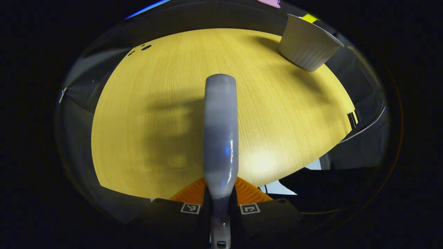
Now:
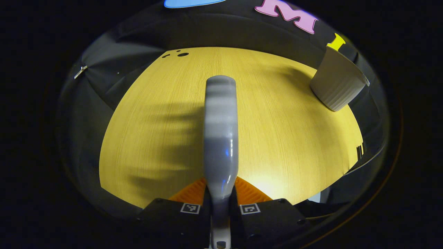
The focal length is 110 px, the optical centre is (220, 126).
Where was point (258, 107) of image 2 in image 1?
hidden
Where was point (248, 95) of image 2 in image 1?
[207, 71]
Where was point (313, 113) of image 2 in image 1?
[285, 78]
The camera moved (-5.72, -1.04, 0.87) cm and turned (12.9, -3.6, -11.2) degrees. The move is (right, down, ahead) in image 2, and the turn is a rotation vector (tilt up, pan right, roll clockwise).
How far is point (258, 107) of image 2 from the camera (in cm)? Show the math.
Match in image 1: hidden, so can't triangulate
Depth by eye ≈ 22.9 cm
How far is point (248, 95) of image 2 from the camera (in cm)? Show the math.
Match in image 1: (207, 71)
Lens distortion: too large to triangulate
Depth by eye ≈ 24.3 cm
